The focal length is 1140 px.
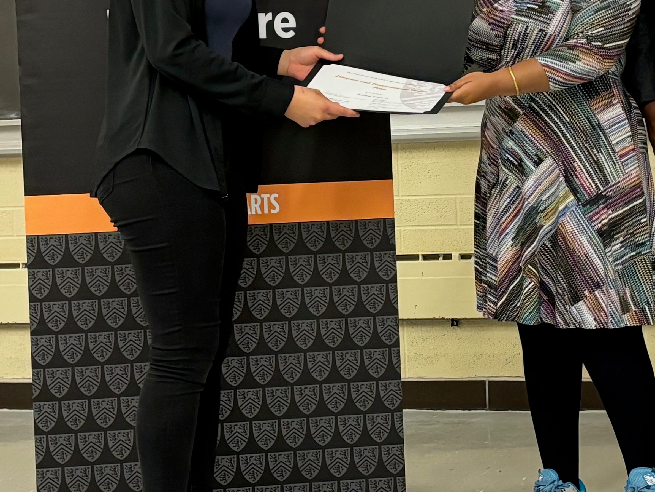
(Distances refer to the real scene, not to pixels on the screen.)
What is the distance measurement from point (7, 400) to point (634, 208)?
2849 millimetres

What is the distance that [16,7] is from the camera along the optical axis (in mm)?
2639

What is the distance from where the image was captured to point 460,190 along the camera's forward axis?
3.86 metres

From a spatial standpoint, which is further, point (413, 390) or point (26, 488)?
point (413, 390)

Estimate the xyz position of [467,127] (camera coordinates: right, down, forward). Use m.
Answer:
(0.47, -0.40, 3.77)

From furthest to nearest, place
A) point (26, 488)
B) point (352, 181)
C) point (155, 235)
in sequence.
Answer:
point (26, 488) > point (352, 181) > point (155, 235)

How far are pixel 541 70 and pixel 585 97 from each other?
0.16 meters

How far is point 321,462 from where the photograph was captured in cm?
264

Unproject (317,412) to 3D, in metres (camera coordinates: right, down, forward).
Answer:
(-0.02, 0.38, 2.63)

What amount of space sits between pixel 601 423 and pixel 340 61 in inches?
71.7

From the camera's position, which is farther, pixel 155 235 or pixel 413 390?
pixel 413 390

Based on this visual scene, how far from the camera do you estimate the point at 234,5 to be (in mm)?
2275

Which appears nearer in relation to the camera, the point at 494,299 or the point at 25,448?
the point at 494,299

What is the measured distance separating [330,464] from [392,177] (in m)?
0.80

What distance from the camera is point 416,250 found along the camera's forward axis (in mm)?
3927

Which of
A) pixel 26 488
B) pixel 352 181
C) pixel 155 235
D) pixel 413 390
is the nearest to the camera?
pixel 155 235

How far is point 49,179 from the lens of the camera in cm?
261

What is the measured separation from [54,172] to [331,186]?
0.61 metres

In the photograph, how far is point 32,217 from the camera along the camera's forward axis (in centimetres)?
261

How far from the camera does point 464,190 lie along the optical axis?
3.85m

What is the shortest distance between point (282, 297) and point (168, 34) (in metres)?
0.73

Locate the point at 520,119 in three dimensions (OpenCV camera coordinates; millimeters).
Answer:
(429, -281, 2489)

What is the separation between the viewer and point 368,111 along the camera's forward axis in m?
2.42
